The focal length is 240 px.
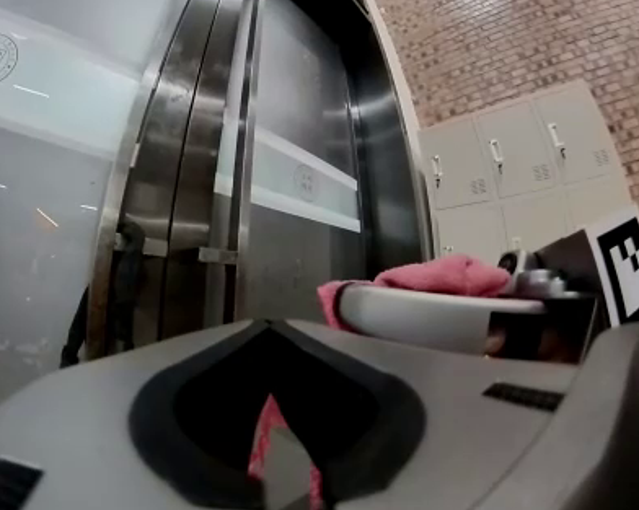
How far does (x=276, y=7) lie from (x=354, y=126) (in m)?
0.691

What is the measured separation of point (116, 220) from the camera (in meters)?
0.258

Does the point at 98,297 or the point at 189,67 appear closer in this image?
the point at 98,297

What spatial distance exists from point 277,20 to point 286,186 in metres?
0.777

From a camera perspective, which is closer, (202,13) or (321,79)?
(202,13)

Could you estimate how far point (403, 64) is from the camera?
162.7cm

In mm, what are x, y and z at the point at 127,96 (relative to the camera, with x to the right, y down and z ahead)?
(-365, -303, 315)

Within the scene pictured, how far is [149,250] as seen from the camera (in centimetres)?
29.8

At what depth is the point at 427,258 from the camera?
1.059 metres

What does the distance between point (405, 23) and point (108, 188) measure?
2558mm

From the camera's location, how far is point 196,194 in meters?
0.448

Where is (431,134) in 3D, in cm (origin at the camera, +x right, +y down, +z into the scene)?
(59.9, -58.4, 115.8)

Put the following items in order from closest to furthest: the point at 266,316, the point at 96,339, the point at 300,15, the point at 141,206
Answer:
the point at 96,339
the point at 141,206
the point at 266,316
the point at 300,15

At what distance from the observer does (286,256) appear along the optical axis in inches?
27.78

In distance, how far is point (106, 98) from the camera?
281 millimetres

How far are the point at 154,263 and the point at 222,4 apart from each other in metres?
0.823

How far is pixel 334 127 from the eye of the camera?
100.6 centimetres
